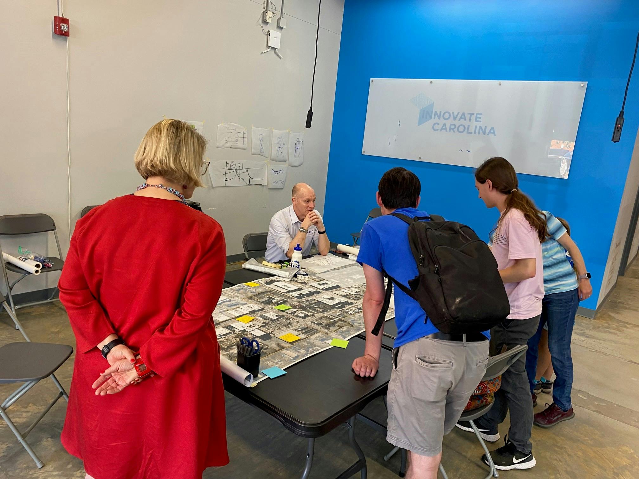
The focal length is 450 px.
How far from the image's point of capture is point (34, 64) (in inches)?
139

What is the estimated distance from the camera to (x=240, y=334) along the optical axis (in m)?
2.03

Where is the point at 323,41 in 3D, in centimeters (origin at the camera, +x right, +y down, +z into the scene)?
(5, -271, 617)

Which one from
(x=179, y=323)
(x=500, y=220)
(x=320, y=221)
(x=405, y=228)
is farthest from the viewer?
(x=320, y=221)

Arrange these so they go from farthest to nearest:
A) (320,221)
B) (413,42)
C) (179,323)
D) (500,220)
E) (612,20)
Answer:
(413,42) > (612,20) > (320,221) > (500,220) > (179,323)

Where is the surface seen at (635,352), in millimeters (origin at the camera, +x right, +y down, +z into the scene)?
(2890, 1030, 4117)

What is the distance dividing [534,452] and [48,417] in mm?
2682

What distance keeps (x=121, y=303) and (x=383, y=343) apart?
123 cm

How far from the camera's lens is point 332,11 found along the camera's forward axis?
243 inches

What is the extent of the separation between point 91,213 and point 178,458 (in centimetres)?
82

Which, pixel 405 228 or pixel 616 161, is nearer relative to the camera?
pixel 405 228

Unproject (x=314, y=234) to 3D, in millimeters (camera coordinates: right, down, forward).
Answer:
(-39, -39, 3822)

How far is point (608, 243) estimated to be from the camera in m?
4.74

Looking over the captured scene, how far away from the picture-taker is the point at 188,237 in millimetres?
1368

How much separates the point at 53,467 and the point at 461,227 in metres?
2.10

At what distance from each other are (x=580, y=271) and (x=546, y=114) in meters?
2.89

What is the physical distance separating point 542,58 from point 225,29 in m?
3.47

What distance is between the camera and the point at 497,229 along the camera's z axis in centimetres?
233

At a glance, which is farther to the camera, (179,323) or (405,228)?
(405,228)

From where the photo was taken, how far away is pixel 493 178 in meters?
2.30

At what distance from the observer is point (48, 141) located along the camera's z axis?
12.2 feet

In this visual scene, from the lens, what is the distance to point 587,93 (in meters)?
4.68

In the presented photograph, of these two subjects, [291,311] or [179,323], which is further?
[291,311]
